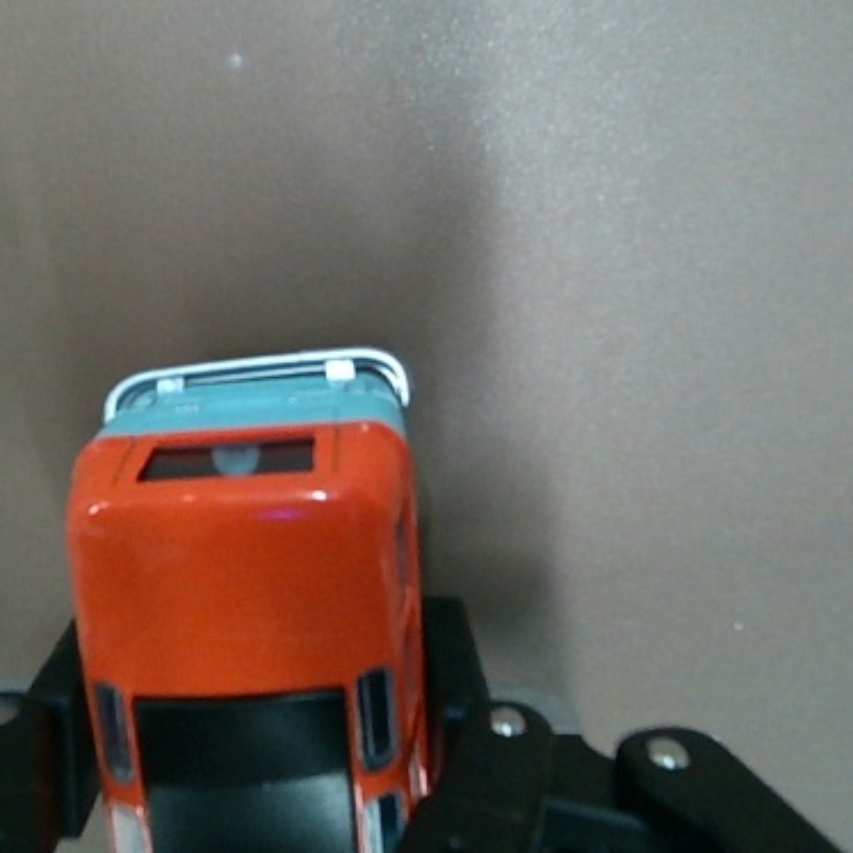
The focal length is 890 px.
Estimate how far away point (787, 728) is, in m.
0.17
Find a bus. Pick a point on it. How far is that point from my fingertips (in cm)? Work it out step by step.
Where the fingertips would meet: at (282, 644), depth ≈ 16.4 cm
Bus: at (240, 512), depth ≈ 10.8 cm
Ahead = object depth − fingertip depth = 10.8 − 16.4 = -5.6 cm
Right of the fingertips ≈ -0.1 cm
Down from the fingertips ≈ -3.7 cm
Straight-line distance = √(ahead² + right² + down²) = √((-5.6)² + (-0.1)² + (-3.7)²) = 6.7 cm
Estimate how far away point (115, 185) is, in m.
0.15
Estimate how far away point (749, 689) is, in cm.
16.5
